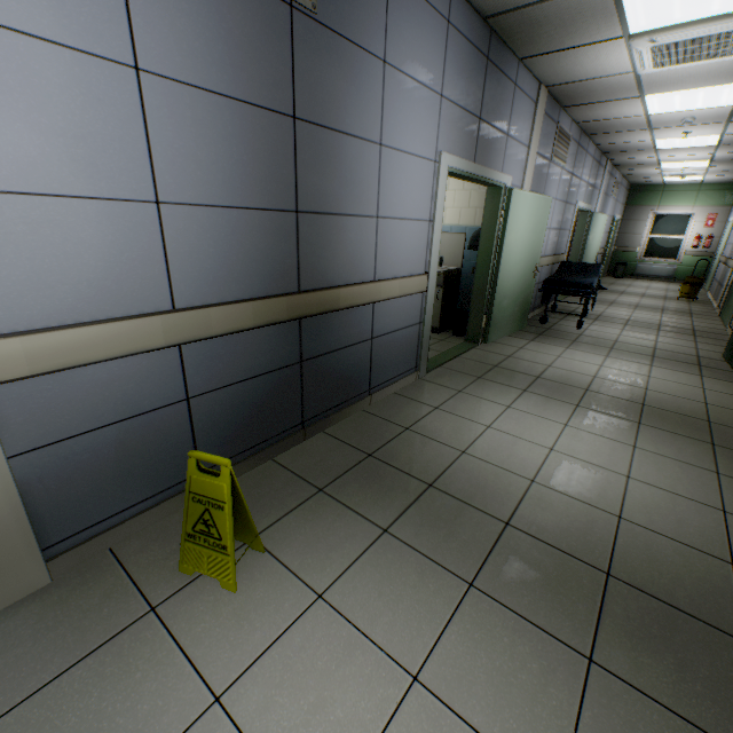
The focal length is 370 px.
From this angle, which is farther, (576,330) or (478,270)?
(576,330)

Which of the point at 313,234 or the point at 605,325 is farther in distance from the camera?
the point at 605,325

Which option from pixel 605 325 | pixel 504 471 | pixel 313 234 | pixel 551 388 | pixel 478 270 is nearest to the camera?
pixel 313 234

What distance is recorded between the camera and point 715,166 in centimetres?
941

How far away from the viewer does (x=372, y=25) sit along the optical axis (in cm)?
232

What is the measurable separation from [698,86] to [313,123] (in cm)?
532

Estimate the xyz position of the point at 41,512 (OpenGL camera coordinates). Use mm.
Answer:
(-1411, -635, -1593)

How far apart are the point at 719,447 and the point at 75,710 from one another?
13.9 ft

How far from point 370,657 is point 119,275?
1.88 metres

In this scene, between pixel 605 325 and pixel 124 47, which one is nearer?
pixel 124 47

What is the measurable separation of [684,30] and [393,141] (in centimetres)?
290

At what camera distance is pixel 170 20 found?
4.93 feet

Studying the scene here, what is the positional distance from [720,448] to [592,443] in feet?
3.42

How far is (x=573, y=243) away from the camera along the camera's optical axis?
930 centimetres

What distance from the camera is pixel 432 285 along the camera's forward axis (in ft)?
12.2

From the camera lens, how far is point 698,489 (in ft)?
8.05

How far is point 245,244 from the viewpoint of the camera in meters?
2.02

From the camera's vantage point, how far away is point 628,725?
1260 millimetres

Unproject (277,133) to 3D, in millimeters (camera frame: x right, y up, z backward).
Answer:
(-485, 1273, -2002)

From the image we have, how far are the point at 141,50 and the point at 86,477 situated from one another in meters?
1.83

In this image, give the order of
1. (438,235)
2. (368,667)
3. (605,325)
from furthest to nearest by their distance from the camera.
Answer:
1. (605,325)
2. (438,235)
3. (368,667)

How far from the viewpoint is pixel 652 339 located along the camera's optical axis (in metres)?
5.96

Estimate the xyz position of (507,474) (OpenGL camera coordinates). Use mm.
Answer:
(974, -745, -2523)
